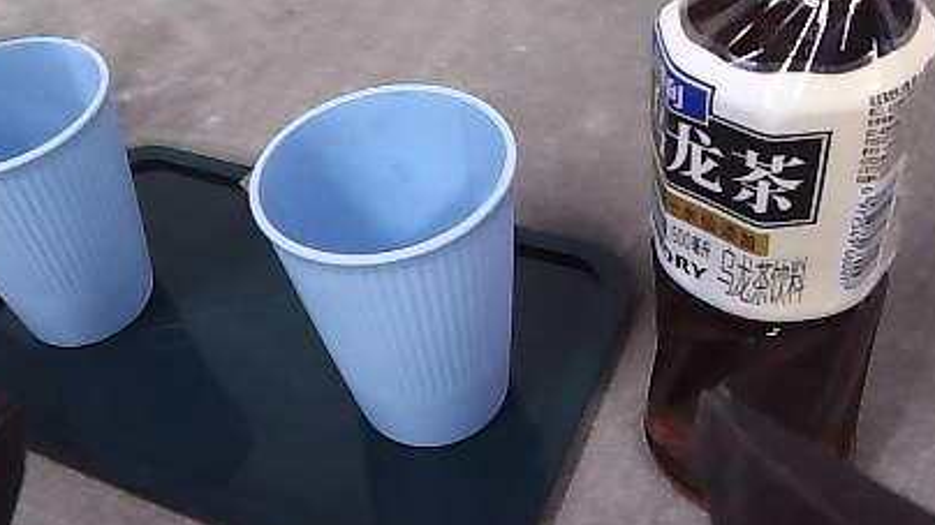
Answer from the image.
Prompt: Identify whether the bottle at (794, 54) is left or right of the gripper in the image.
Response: right

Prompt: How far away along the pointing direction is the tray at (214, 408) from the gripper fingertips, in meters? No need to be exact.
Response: around 0.23 meters

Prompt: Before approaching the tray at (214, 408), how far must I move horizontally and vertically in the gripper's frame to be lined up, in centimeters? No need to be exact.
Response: 5 centimeters left and 15 centimeters down

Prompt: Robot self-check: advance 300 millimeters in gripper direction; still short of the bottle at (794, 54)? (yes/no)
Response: no

